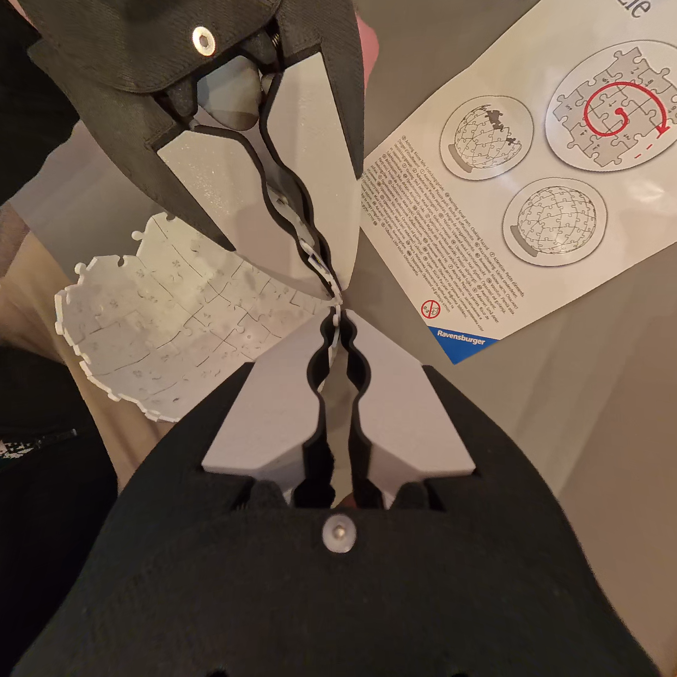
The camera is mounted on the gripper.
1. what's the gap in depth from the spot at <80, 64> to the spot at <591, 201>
Close to 7.6 cm.
